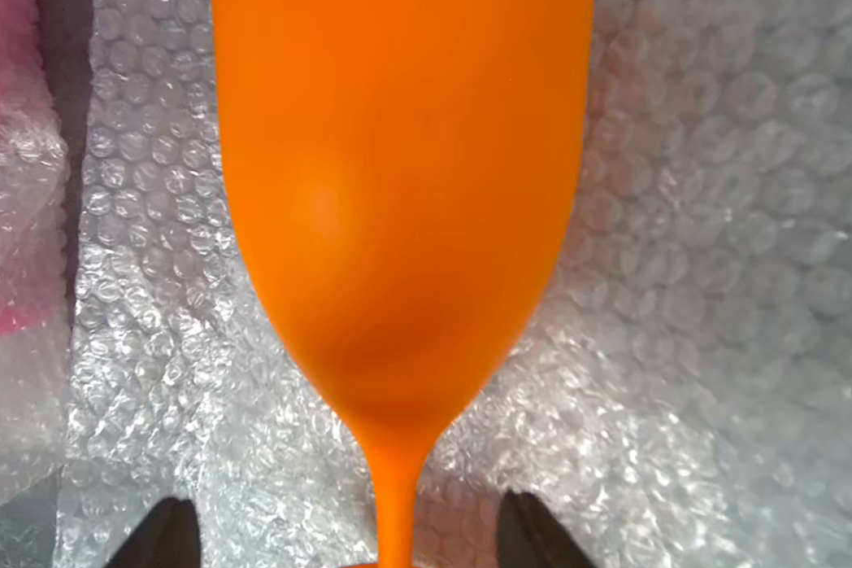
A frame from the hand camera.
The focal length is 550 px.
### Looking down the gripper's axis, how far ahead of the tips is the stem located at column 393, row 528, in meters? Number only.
0.010

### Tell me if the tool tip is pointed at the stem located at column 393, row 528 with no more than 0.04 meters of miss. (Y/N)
Y

